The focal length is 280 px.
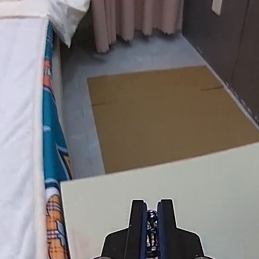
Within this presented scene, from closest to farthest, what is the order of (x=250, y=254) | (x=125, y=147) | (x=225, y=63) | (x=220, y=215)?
1. (x=250, y=254)
2. (x=220, y=215)
3. (x=125, y=147)
4. (x=225, y=63)

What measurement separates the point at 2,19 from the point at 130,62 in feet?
2.616

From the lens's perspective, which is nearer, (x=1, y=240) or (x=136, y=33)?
(x=1, y=240)

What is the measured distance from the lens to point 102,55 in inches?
65.64

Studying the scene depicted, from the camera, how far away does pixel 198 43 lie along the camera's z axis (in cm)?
167.9

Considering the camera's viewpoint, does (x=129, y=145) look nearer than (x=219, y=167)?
No

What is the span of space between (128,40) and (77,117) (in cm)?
80.5

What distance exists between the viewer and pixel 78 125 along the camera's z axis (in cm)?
121.4

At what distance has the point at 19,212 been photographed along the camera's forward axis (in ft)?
1.268

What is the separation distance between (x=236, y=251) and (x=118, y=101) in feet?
3.437

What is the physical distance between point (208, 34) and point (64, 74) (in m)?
0.840

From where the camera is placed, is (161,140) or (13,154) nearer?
(13,154)

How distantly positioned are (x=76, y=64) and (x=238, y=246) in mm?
1431

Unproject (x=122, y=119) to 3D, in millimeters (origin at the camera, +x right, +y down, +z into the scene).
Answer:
(-30, -42, 1233)

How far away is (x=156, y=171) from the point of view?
0.450 m

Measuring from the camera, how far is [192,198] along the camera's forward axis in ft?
1.352

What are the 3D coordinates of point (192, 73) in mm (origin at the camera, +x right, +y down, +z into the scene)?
(344, -309, 1522)

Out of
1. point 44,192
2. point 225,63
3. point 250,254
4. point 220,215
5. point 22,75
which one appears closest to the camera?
point 250,254

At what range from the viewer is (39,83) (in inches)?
25.67

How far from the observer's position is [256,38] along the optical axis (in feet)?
3.592

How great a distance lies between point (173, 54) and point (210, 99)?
48.3 cm

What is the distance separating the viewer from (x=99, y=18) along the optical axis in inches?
56.46

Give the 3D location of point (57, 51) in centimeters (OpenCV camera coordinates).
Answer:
(-31.9, -34.3, 119.7)
